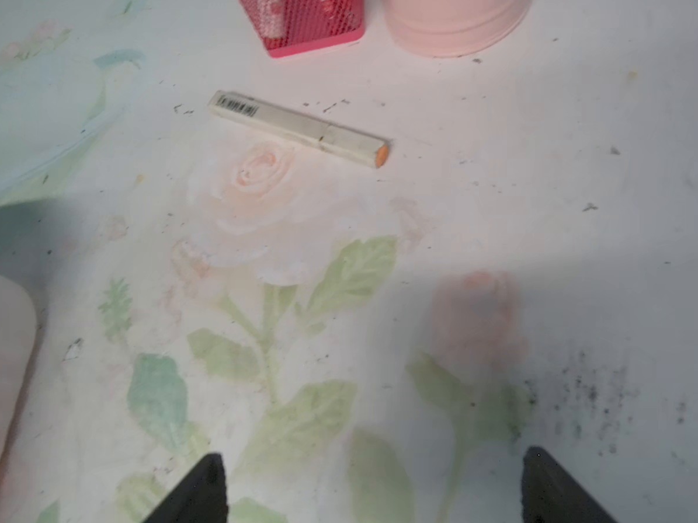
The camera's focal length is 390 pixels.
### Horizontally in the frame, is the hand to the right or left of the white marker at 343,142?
right

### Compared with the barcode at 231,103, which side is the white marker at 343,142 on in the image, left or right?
right

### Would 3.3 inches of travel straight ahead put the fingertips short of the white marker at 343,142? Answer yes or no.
yes

